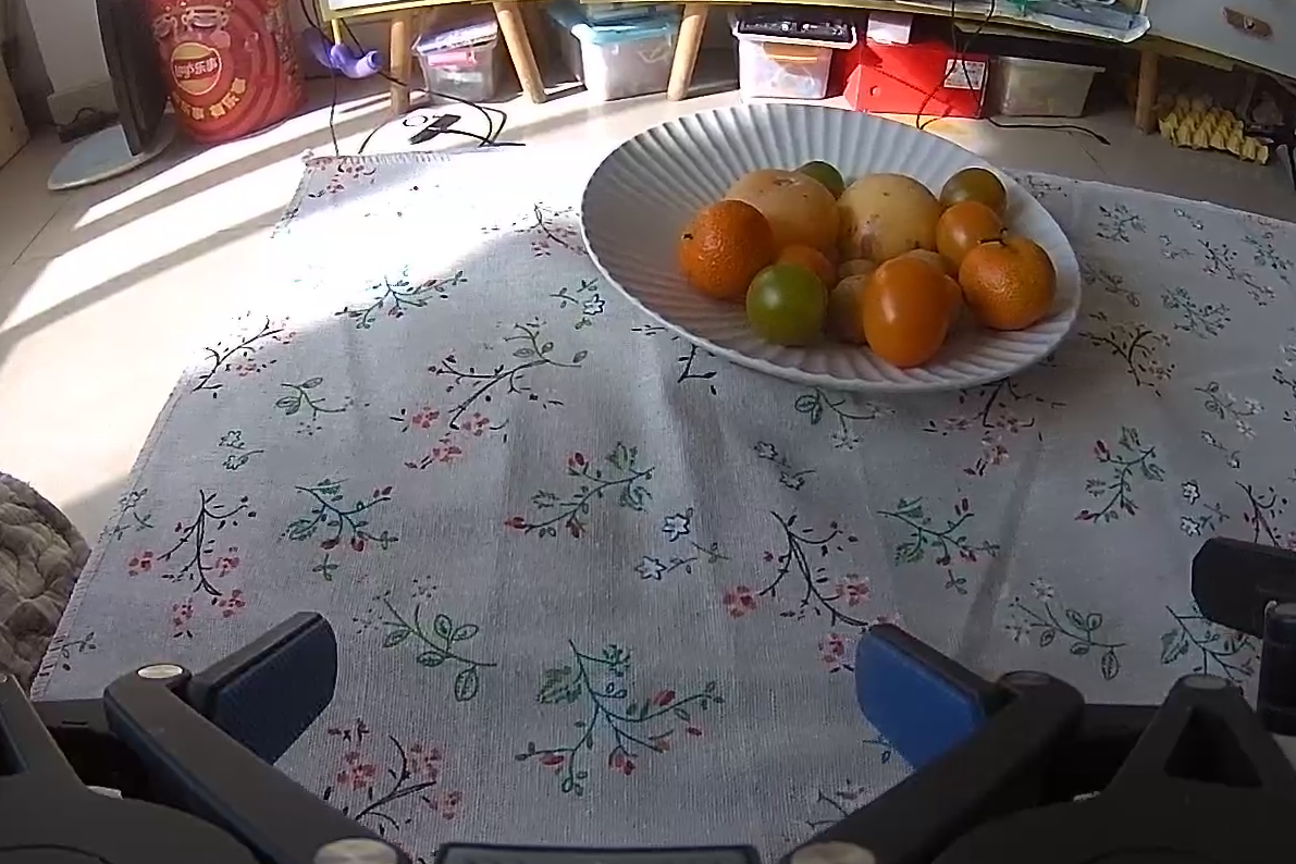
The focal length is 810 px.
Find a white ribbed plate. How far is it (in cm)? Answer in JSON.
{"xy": [644, 207], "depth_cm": 33.5}
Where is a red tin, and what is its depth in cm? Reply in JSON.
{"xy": [225, 60], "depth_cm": 112.1}
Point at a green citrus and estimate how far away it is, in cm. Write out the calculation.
Position in the image: (786, 301)
Edge pixels: (745, 296), (827, 310)
Apparent size = √((827 − 745)² + (310 − 296)²) = 83 px
Physical size ≈ 2.9 cm
Depth = focal length × physical size / apparent size = 810 × 2.9 / 83 = 28.3 cm
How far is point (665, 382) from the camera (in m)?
0.292
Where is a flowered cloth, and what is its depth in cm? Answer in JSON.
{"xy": [514, 479], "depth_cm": 26.8}
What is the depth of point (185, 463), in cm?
27.6
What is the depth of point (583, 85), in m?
1.241
